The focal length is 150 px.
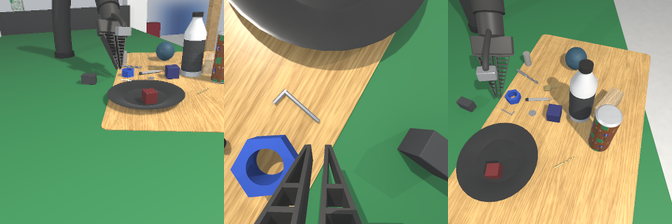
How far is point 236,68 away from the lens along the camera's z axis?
11.8cm

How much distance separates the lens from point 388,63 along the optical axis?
142mm

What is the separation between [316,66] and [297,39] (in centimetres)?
2.7

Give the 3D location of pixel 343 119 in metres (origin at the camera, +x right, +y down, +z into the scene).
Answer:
(0.006, 0.006, 0.131)

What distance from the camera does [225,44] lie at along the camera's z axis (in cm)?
11.7

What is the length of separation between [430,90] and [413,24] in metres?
0.066

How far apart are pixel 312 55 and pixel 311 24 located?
0.023m

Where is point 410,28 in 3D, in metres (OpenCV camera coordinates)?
(0.070, -0.079, 0.148)

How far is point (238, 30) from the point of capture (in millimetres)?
120

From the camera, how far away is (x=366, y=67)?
0.451 ft

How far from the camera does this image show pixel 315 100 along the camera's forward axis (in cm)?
12.8

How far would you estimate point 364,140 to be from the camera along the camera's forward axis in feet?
0.443

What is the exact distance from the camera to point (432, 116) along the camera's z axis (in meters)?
0.148

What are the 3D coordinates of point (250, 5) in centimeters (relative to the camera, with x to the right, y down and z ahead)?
(-6.5, -8.0, 10.9)

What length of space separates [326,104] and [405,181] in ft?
0.325

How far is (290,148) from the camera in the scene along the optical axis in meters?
0.110
